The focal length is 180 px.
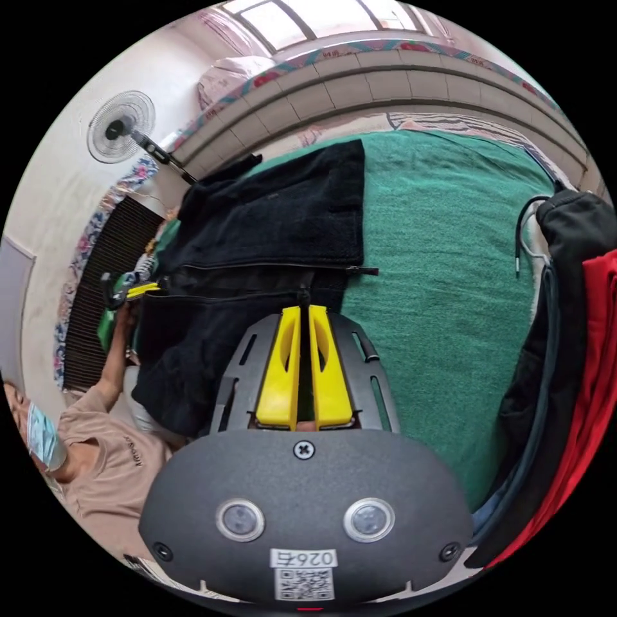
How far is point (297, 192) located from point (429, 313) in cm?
30.9

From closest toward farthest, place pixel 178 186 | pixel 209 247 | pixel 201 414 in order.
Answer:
pixel 201 414, pixel 209 247, pixel 178 186

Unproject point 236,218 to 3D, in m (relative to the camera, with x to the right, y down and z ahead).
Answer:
(-0.171, -0.228, 0.372)

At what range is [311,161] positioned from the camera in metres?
0.30

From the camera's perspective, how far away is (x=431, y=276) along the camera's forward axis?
0.18m

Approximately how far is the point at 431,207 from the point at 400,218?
2.16 inches

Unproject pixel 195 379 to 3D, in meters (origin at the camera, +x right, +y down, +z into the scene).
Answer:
(-0.182, 0.104, 0.247)

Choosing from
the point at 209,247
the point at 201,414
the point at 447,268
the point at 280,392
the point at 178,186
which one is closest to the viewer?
the point at 280,392

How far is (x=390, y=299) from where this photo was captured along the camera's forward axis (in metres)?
0.20

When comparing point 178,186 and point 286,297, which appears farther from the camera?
point 178,186

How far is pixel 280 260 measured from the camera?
0.26m

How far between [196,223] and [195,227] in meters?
0.01

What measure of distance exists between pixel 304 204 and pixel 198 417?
406 mm

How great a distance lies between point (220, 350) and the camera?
0.900 feet

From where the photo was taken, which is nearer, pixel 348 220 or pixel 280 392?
pixel 280 392

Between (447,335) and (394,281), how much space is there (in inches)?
3.49

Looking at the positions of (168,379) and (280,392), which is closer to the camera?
(280,392)

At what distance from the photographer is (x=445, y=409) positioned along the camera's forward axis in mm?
142

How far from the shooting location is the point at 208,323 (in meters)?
0.32

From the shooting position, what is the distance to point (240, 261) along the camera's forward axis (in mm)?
317

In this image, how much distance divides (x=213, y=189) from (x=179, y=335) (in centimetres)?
42.9

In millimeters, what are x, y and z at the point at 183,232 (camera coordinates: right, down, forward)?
(-451, -297, 520)

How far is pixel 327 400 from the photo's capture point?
0.07 m
